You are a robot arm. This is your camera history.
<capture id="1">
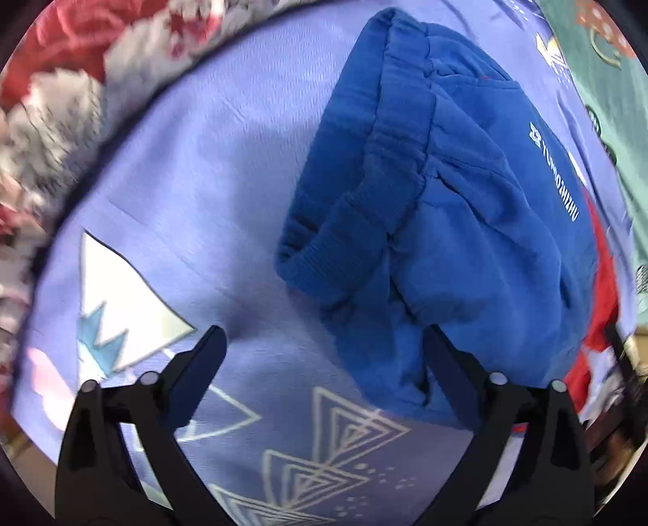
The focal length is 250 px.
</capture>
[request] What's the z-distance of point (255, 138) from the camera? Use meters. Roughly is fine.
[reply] 0.11
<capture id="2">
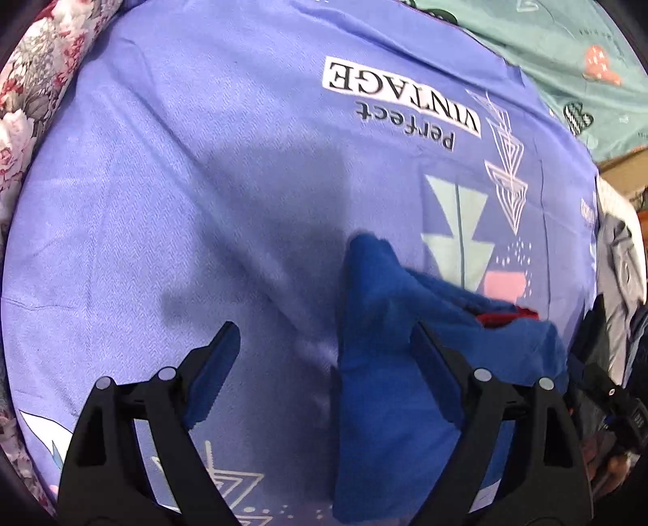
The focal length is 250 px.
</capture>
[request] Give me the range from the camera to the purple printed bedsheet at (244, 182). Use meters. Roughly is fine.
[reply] 0.14
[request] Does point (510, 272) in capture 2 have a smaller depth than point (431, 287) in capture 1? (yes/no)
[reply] no
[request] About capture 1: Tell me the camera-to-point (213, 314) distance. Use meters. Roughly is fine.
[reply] 0.11
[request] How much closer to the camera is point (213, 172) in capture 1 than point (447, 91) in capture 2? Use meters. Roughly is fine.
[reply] 0.08
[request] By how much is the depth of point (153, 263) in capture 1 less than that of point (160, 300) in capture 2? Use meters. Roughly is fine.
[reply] 0.02
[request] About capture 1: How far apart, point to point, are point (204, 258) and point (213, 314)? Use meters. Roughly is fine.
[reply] 0.03
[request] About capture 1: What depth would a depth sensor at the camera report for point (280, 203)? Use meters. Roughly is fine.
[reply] 0.11
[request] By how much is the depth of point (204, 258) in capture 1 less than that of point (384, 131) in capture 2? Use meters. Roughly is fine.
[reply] 0.06
